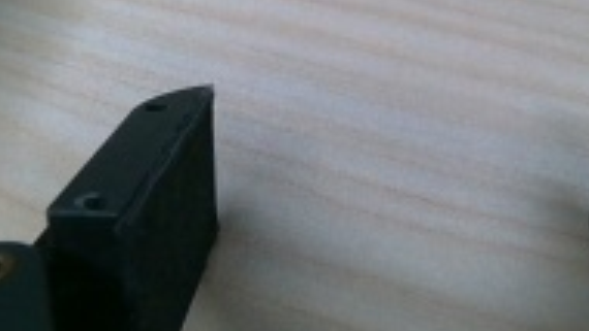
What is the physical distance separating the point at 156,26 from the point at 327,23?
3.2 cm

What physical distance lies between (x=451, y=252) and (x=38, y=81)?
0.077 metres

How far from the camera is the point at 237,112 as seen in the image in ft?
0.384

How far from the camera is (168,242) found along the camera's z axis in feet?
0.246

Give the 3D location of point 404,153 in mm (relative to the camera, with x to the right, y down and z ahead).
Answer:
(18, -2, 112)

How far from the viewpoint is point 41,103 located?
0.120 m

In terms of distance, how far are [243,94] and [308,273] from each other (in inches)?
1.33

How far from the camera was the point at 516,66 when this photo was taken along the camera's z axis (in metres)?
0.118

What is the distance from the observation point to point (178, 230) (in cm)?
7.8

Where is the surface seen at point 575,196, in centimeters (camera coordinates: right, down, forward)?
(4.5, 0.5, 10.7)

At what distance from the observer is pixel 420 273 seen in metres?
0.104

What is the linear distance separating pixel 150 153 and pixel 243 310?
0.038 meters

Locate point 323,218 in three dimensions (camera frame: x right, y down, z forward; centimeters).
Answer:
(0.5, 0.8, 10.8)

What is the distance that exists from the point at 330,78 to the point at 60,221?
0.213 feet

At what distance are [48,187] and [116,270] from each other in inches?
2.14

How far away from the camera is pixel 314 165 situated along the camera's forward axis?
4.42 inches

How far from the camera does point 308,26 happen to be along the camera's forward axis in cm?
12.4

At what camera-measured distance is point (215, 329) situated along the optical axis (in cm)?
10.2
